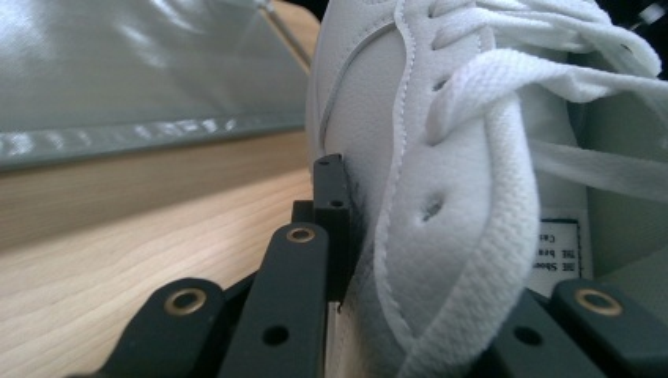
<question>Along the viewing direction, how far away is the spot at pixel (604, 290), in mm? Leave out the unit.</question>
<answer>65</answer>
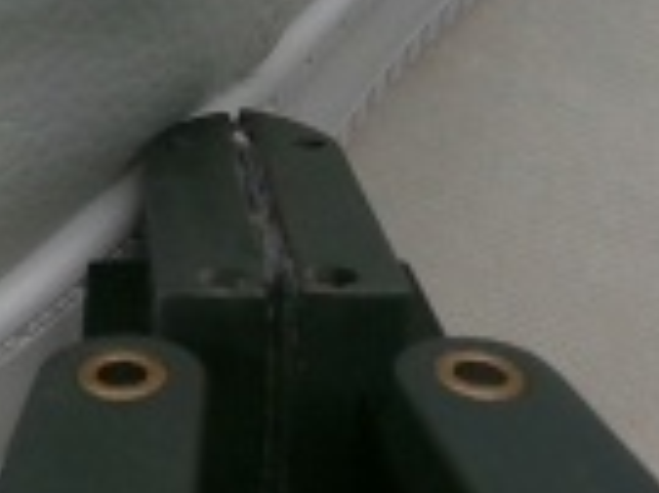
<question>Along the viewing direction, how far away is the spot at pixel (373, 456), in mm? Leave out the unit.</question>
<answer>82</answer>
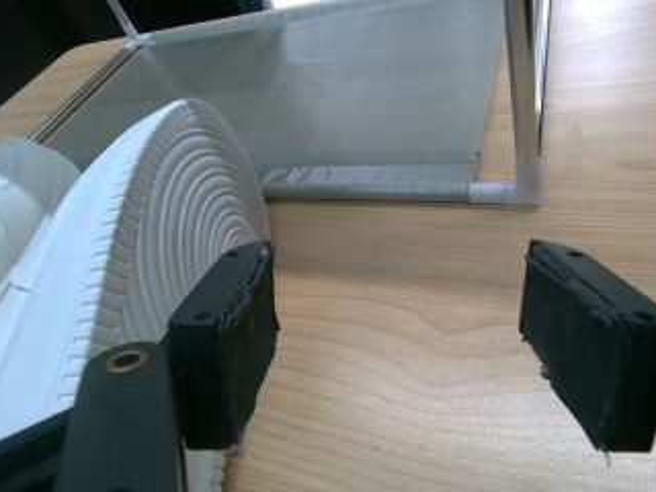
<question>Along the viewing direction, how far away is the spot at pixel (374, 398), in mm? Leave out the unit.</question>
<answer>189</answer>
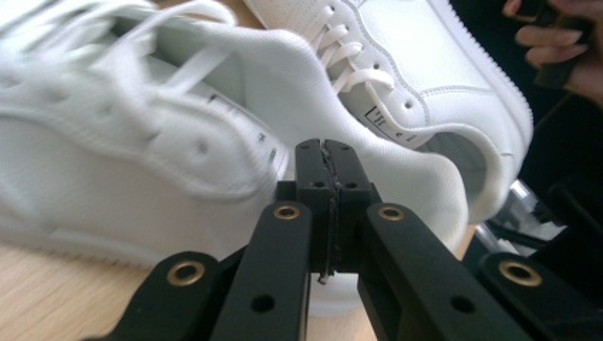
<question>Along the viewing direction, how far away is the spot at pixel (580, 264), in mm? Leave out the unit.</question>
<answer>363</answer>
